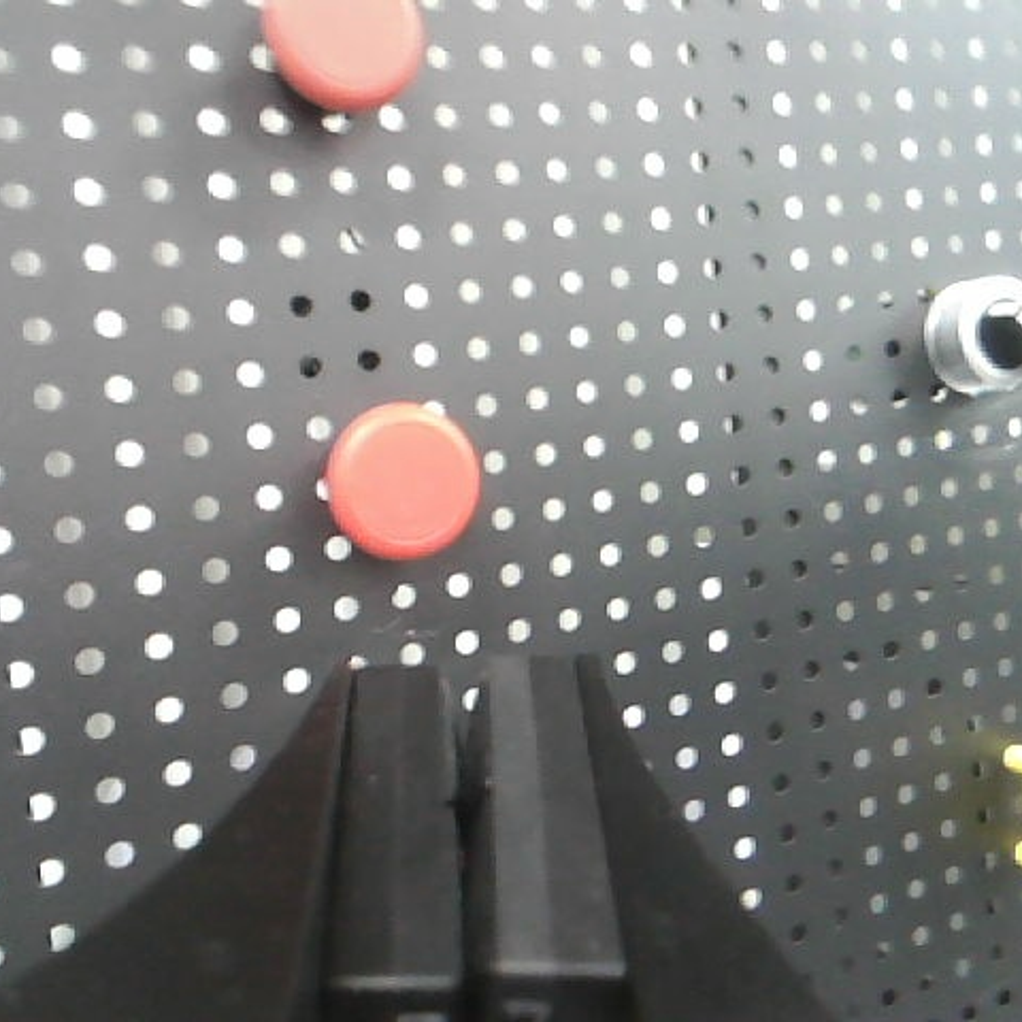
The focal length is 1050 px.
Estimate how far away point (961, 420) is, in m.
0.351
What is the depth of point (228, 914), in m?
0.072
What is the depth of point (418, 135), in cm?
27.9
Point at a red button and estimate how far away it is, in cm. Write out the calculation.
Location: (403, 473)
Endpoints: (335, 449), (471, 517)
Size in the image = √((471 - 335)² + (517 - 449)²) = 152 px
Actual size ≈ 3.8 cm
Depth = focal length · actual size / size in the image = 1050 · 3.8 / 152 = 26.2 cm
